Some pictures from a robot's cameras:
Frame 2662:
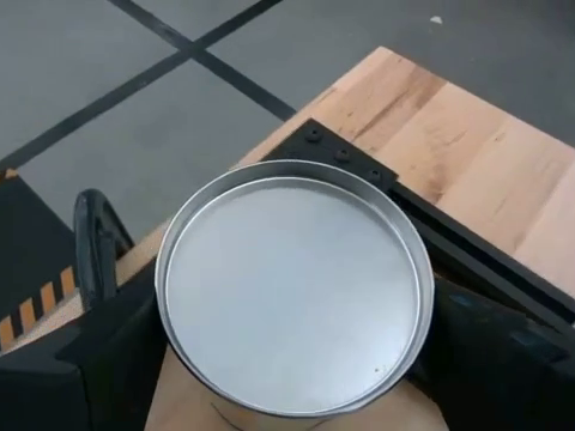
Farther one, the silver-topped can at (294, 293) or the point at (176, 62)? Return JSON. {"result": "point at (176, 62)"}
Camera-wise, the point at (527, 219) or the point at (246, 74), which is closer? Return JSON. {"result": "point at (527, 219)"}
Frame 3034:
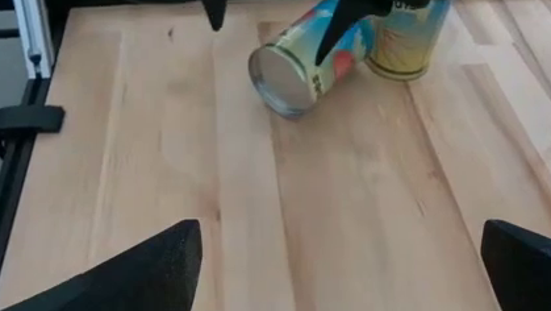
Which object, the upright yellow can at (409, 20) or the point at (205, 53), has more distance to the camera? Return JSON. {"result": "point at (205, 53)"}
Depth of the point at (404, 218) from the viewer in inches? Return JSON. {"result_in": 12.6}
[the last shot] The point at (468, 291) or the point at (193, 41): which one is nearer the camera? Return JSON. {"result": "point at (468, 291)"}
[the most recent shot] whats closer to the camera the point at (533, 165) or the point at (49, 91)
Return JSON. {"result": "point at (533, 165)"}
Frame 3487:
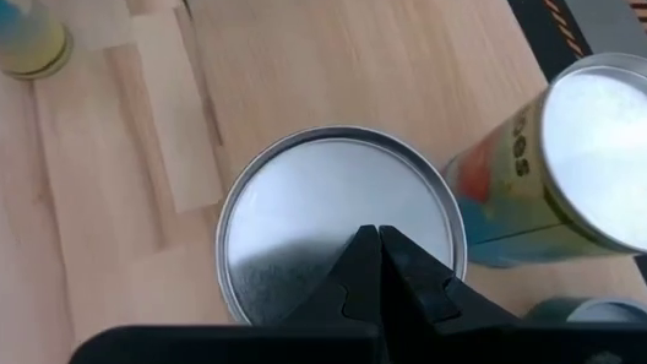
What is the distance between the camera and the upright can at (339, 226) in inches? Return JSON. {"result_in": 4.5}
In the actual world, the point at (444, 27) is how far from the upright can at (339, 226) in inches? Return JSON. {"result_in": 7.1}
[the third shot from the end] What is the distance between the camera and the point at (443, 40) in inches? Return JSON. {"result_in": 49.6}
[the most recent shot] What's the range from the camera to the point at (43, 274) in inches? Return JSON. {"result_in": 13.0}
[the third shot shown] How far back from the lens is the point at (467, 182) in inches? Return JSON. {"result_in": 6.8}
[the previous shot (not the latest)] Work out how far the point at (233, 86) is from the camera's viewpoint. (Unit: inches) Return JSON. {"result_in": 16.0}
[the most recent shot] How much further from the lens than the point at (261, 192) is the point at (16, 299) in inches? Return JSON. {"result_in": 8.2}
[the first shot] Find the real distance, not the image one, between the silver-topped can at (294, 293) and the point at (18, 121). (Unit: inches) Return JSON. {"result_in": 47.5}
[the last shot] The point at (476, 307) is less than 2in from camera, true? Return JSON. {"result": false}
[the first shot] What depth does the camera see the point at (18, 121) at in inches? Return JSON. {"result_in": 39.7}
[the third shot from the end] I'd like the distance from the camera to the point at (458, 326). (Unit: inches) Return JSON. {"result_in": 3.3}
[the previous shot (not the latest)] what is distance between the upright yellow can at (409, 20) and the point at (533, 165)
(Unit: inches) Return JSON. {"result_in": 6.4}
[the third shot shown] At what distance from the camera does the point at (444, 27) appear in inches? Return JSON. {"result_in": 9.5}
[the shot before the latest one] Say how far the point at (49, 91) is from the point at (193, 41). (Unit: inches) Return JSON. {"result_in": 5.5}
